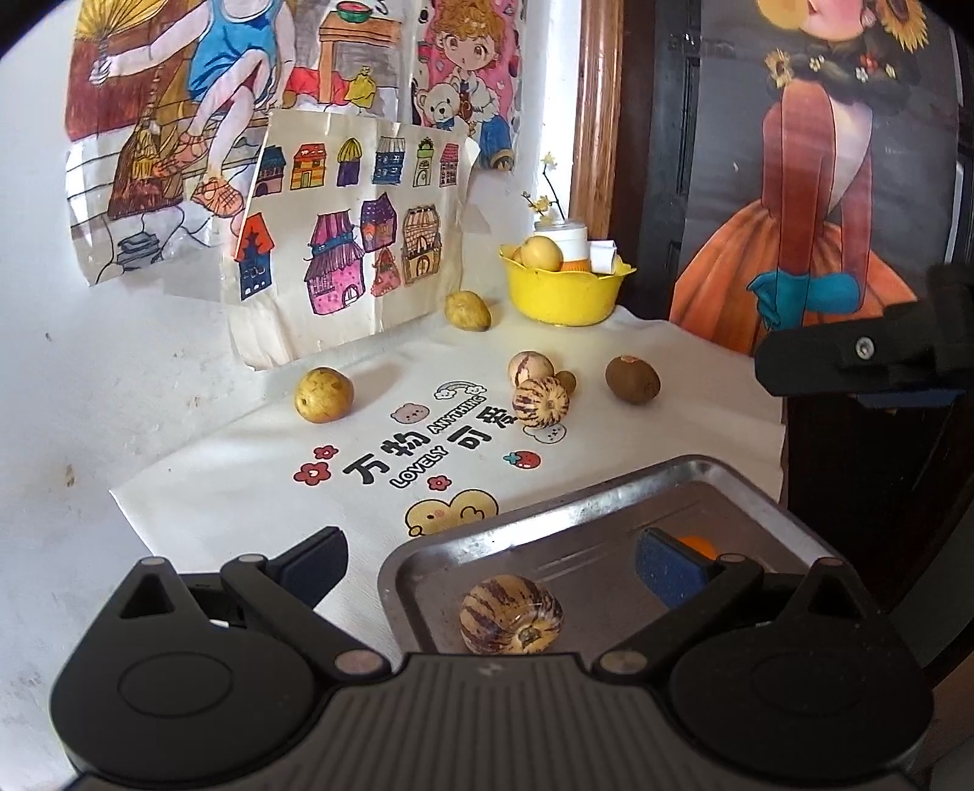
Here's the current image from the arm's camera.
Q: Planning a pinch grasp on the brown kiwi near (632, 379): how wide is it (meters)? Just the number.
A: 0.064
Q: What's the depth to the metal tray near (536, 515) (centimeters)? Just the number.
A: 31.1
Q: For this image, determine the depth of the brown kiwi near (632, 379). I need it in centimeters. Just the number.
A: 47.4
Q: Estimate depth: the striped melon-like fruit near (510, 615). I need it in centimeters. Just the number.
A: 20.7
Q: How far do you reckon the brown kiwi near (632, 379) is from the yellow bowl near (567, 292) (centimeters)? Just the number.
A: 21.4
